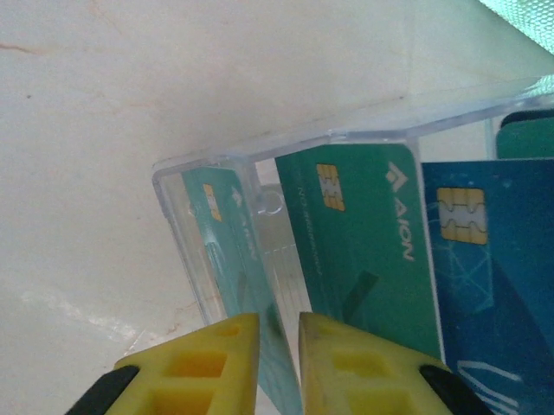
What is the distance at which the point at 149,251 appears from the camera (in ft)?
0.413

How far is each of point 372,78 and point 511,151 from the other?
75mm

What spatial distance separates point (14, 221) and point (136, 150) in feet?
0.158

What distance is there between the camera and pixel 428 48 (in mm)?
126

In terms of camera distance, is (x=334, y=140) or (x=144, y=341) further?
(x=144, y=341)

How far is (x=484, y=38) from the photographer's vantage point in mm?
129

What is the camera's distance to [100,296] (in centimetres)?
12.7

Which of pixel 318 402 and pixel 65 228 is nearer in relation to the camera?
pixel 318 402

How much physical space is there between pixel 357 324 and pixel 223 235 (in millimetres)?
45

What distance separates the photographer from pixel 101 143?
0.374ft

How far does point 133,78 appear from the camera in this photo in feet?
0.364

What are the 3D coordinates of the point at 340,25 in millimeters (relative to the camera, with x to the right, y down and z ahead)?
(23, -64, 118)

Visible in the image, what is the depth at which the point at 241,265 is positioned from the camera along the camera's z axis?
0.319 feet

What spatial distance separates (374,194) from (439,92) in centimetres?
8.9

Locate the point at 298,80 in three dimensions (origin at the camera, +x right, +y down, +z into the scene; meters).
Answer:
(0.008, -0.045, 0.121)

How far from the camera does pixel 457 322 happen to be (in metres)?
0.070

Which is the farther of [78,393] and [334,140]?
[78,393]
